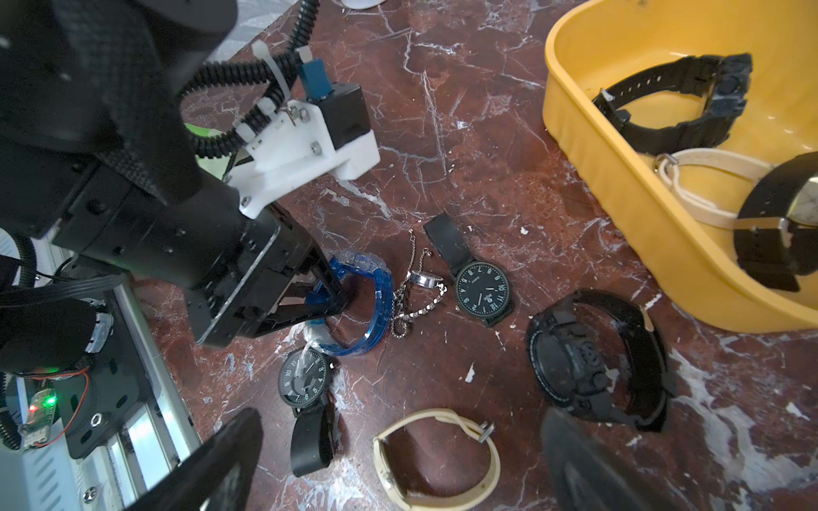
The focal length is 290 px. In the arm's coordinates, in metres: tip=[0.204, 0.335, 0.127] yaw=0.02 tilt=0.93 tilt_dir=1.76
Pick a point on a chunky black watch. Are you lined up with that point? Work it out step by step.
Chunky black watch: at (563, 354)
Where the gripper would land if lowered straight down: (435, 415)
Gap right in the image ≈ 0.074 m
Gap up in the image ≈ 0.029 m
Image right, in the arm's axes = (cos(yaw), sin(yaw)) = (cos(0.02), sin(0.02)) = (1.000, 0.020)
Image up, in the arm's axes = (-sin(yaw), cos(yaw)) = (-0.020, 1.000)
Move = gap right × image right + gap up × image up = 0.074 × (1.000, 0.020) + 0.029 × (-0.020, 1.000) = (0.073, 0.030) m
Target = tip + move = (0.204, 0.335) + (0.073, 0.030) = (0.277, 0.365) m
Distance to move = √(0.073² + 0.030²) = 0.079 m
Lined up (within 0.02 m)? 0.079 ≥ 0.02, so no
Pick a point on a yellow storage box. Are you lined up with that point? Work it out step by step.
Yellow storage box: at (612, 38)
Where the gripper would land if lowered straight down: (435, 415)
Gap right in the image ≈ 0.166 m
Gap up in the image ≈ 0.268 m
Image right, in the arm's axes = (cos(yaw), sin(yaw)) = (cos(0.02), sin(0.02)) = (1.000, 0.020)
Image up, in the arm's axes = (-sin(yaw), cos(yaw)) = (-0.020, 1.000)
Move = gap right × image right + gap up × image up = 0.166 × (1.000, 0.020) + 0.268 × (-0.020, 1.000) = (0.161, 0.271) m
Target = tip + move = (0.204, 0.335) + (0.161, 0.271) = (0.365, 0.606) m
Distance to move = √(0.161² + 0.271²) = 0.315 m
Lined up (within 0.02 m)? 0.315 ≥ 0.02, so no
